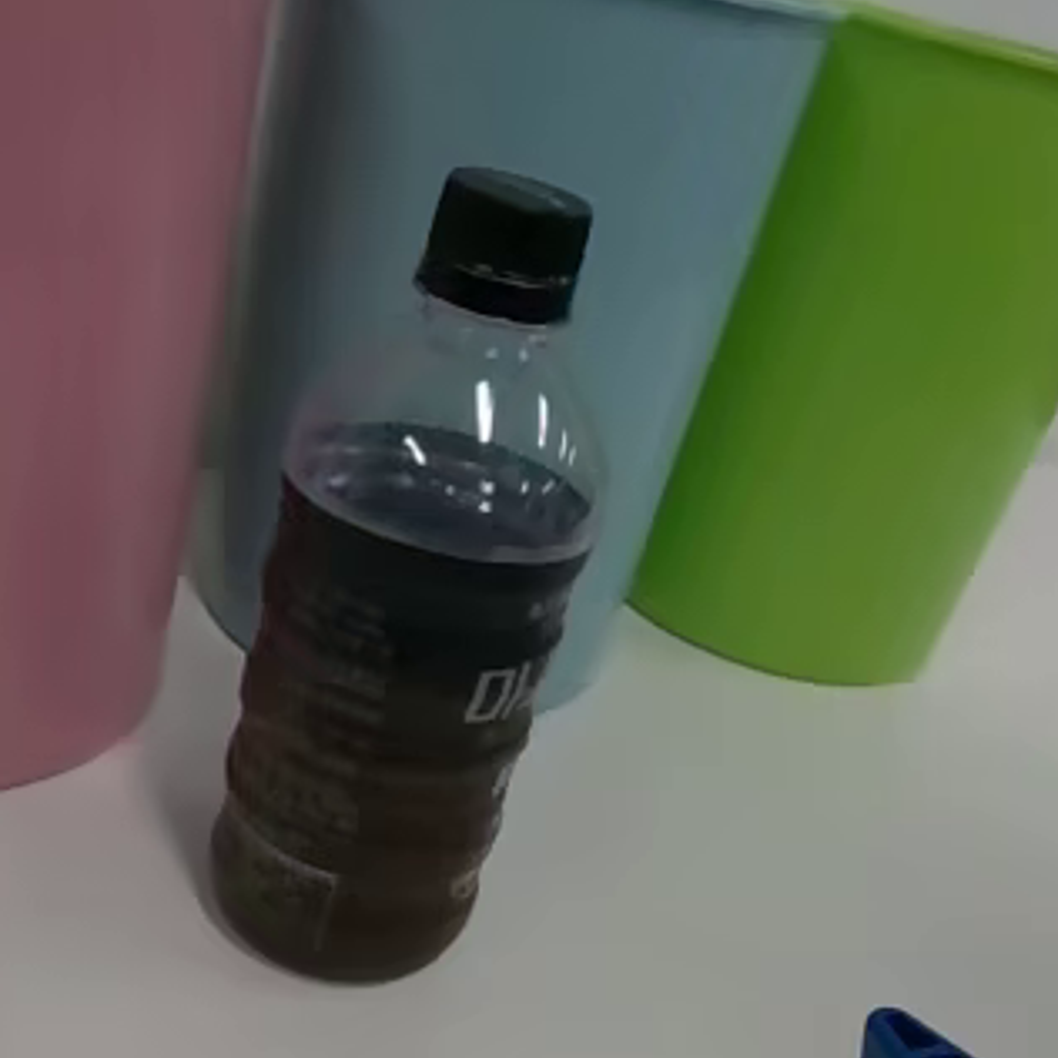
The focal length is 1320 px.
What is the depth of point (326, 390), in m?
0.272
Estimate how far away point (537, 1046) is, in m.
0.311
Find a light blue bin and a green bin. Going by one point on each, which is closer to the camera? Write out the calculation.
Light blue bin: pixel (671, 132), depth ≈ 33.5 cm
Green bin: pixel (925, 403), depth ≈ 44.7 cm
Comparison: 33.5 < 44.7
Closer: light blue bin
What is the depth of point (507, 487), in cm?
25.9
